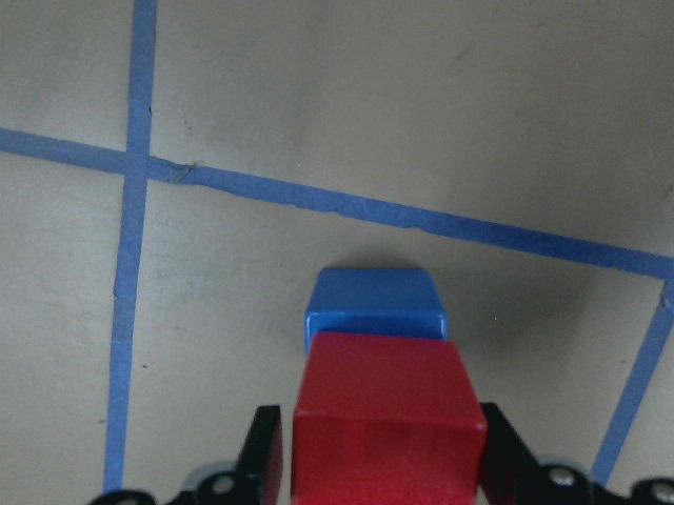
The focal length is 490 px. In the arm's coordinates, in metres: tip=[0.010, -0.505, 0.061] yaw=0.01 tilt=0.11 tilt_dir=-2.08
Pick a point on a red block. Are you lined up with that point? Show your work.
Red block: at (384, 411)
Where the gripper would land: (375, 428)
Gap right in the image ≈ 0.003 m
Gap up in the image ≈ 0.020 m
Image right, in the arm's axes = (cos(yaw), sin(yaw)) = (cos(0.01), sin(0.01)) = (1.000, 0.010)
Image up, in the arm's axes = (-sin(yaw), cos(yaw)) = (-0.010, 1.000)
Move = gap right · image right + gap up · image up = 0.003 · (1.000, 0.010) + 0.020 · (-0.010, 1.000) = (0.003, 0.020) m
Goal = tip + move = (0.010, -0.505) + (0.003, 0.020) = (0.013, -0.485) m
Distance to move = √(0.003² + 0.020²) = 0.02022 m
Lined up (within 0.02 m)? 0.02022 ≥ 0.02, so no
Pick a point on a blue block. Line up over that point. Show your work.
Blue block: at (374, 304)
Where the gripper would land: (375, 428)
Gap right in the image ≈ 0.001 m
Gap up in the image ≈ 0.035 m
Image right, in the arm's axes = (cos(yaw), sin(yaw)) = (cos(0.01), sin(0.01)) = (1.000, 0.010)
Image up, in the arm's axes = (-sin(yaw), cos(yaw)) = (-0.010, 1.000)
Move = gap right · image right + gap up · image up = 0.001 · (1.000, 0.010) + 0.035 · (-0.010, 1.000) = (0.001, 0.035) m
Goal = tip + move = (0.010, -0.505) + (0.001, 0.035) = (0.011, -0.470) m
Distance to move = √(0.001² + 0.035²) = 0.035 m
Lined up already (within 0.02 m)? 0.035 ≥ 0.02, so no
